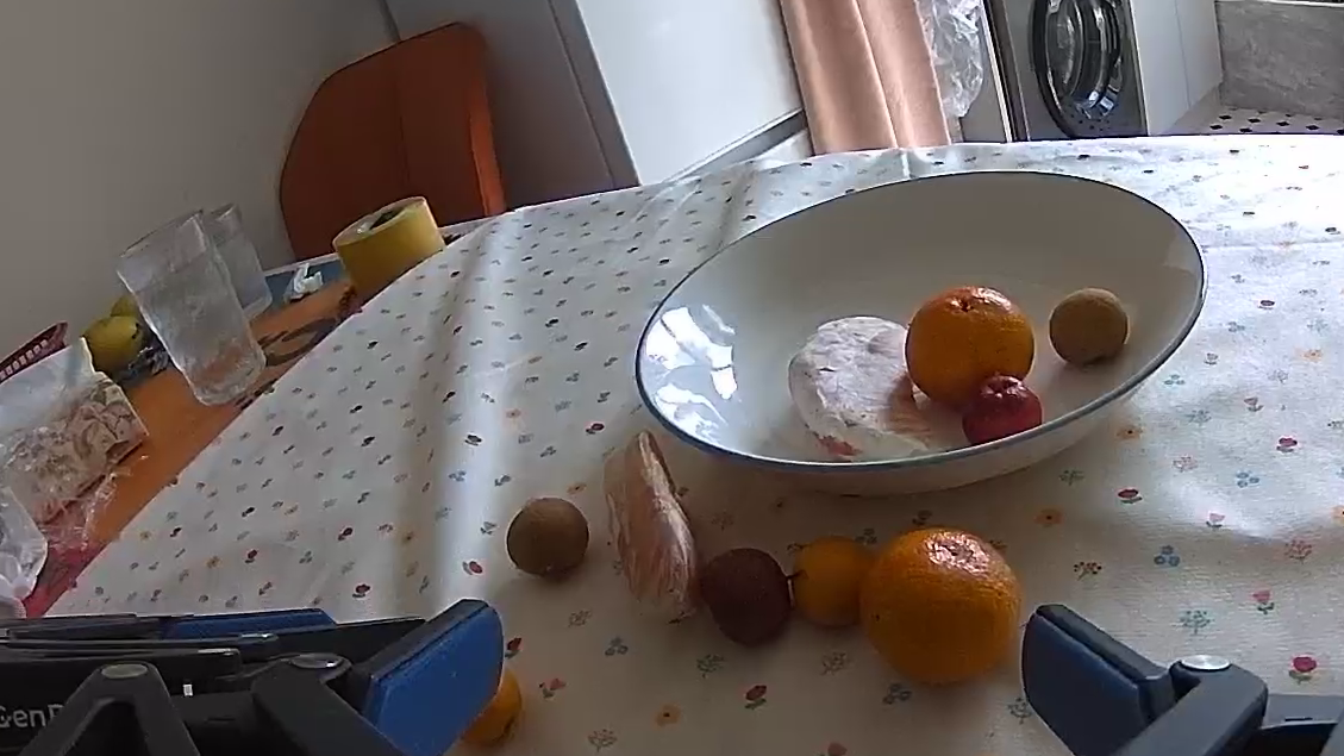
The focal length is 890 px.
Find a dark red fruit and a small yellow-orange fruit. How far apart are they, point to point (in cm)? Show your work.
Dark red fruit: at (748, 593), depth ≈ 23.5 cm
Small yellow-orange fruit: at (831, 579), depth ≈ 23.3 cm
Gap in the image plane ≈ 2.3 cm
Depth gap = 23.5 - 23.3 = 0.2 cm
Total distance = sqrt(gap in the image plane^2 + depth gap^2) = sqrt(2.3^2 + 0.2^2) = 2.3 cm
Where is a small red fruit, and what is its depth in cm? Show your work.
Pixel: (1001, 408)
Edge pixels: (960, 420), (1037, 395)
Apparent span = sqrt((1037 - 960)^2 + (420 - 395)^2) = 81 px
True span ≈ 2.5 cm
Distance = focal length * true span / apparent span = 890 * 2.5 / 81 = 27.5 cm
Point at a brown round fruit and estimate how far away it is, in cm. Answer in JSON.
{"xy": [1089, 325], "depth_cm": 28.8}
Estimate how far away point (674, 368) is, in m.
0.324
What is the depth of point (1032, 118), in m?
1.697
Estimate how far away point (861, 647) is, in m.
0.231
